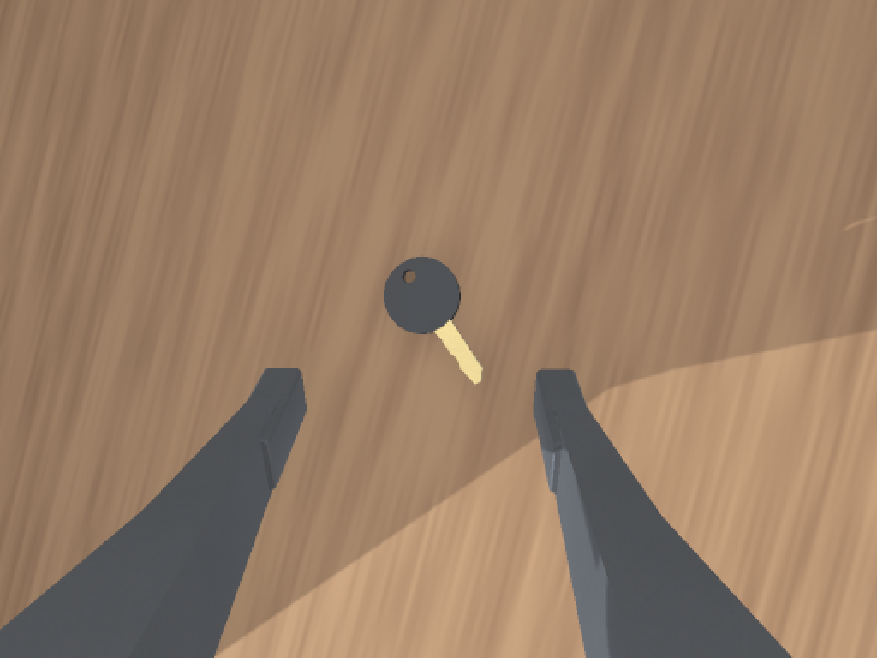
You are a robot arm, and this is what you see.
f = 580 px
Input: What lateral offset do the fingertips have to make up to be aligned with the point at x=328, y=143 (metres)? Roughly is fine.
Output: Compared with the fingertips, the point at x=328, y=143 sits off to the side by 0.03 m left.
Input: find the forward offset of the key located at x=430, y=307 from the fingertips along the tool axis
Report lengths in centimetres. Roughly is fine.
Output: The fingertips would draw even with the key located at x=430, y=307 after a forward move of 2 cm.
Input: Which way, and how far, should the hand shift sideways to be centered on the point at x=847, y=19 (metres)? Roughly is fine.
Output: The lateral shift required before the jaws line up with the point at x=847, y=19 is 0.12 m right.
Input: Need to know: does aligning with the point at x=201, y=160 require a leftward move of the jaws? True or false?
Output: true
